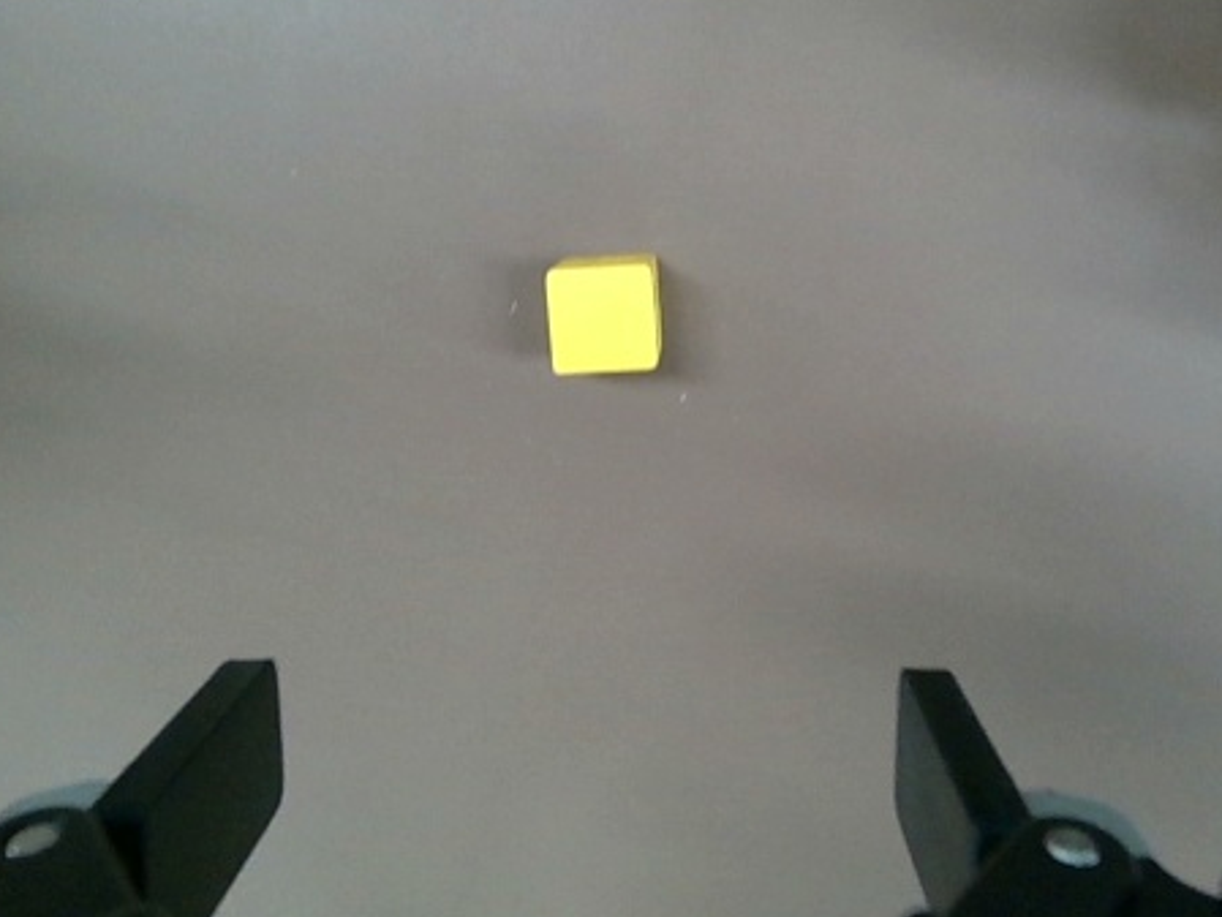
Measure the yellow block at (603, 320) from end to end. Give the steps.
Real size ≈ 5.4 cm
Edges: (600, 256), (607, 370)
Size in the image = √((607 - 600)² + (370 - 256)²) = 114 px
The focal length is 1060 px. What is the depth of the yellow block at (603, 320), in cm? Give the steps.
Distance = focal length · real size / size in the image = 1060 · 5.4 / 114 = 50.2 cm
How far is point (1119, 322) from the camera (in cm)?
52.8
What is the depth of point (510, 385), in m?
0.547
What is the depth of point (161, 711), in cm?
58.4
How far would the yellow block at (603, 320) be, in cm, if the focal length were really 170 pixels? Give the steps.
Distance = focal length · real size / size in the image = 170 · 5.4 / 114 = 8.1 cm
